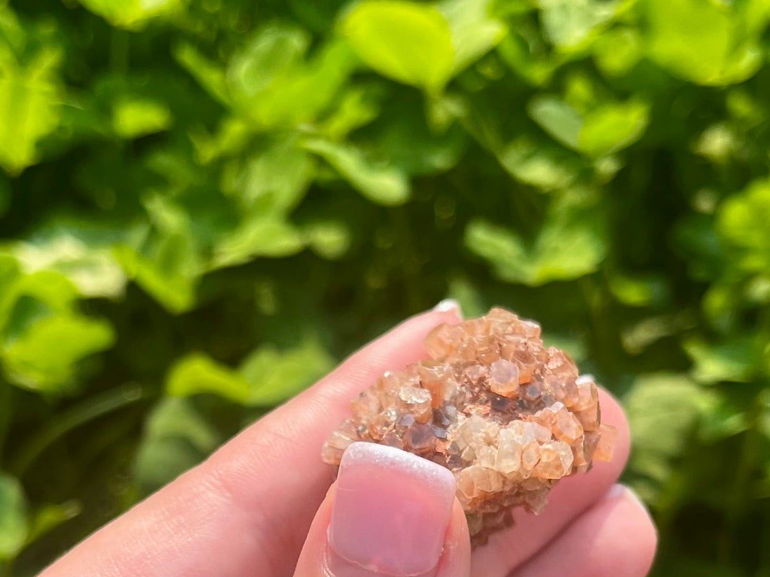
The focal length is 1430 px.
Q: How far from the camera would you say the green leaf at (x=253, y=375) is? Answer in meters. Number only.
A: 0.406
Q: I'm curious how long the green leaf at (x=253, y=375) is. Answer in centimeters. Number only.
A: 4.7
